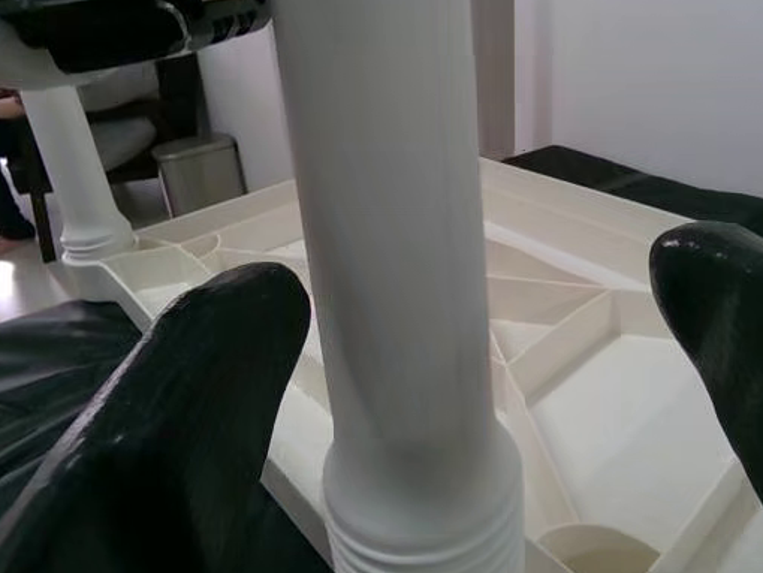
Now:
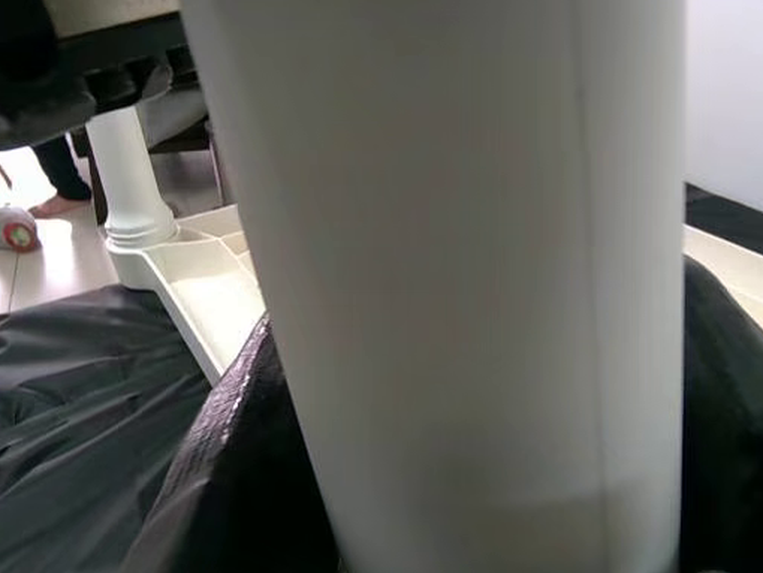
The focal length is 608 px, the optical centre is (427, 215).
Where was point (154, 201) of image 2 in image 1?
[111, 212]
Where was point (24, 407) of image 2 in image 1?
out of view
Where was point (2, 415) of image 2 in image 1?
out of view
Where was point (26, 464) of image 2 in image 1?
out of view
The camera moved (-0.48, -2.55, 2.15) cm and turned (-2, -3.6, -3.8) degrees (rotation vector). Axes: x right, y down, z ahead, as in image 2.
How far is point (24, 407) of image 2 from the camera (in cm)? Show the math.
Match in image 1: out of view, so can't triangulate
Depth: about 43.9 cm
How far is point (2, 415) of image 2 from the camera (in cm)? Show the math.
Match in image 1: out of view, so can't triangulate
Depth: about 44.4 cm
